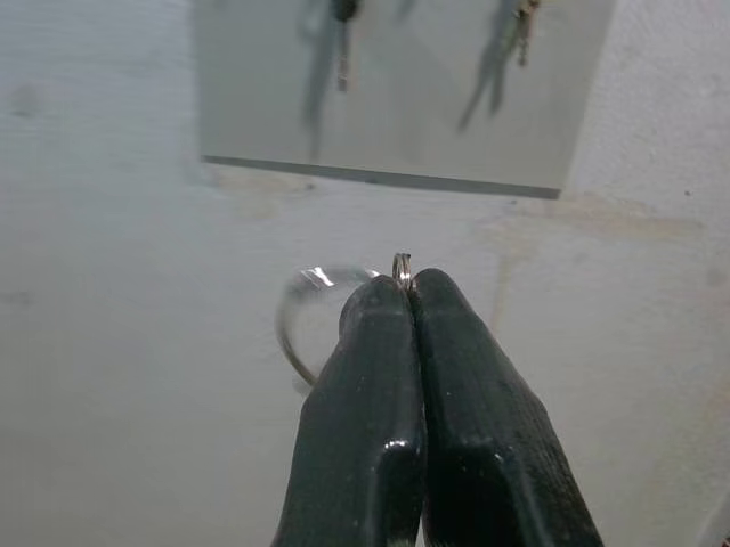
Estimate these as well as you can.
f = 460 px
deeper of point (50,311) and point (462,63): Point (50,311)
camera depth of point (667,29): 31.0cm
closer: point (21,217) or point (569,84): Point (569,84)
sensor-to-point (629,313) distance: 41.0cm
point (154,403) range from camera: 49.0cm
point (462,63) ↔ point (569,84) distance: 7.7cm
Euclidean distance point (50,311) to point (154,403): 13.7cm
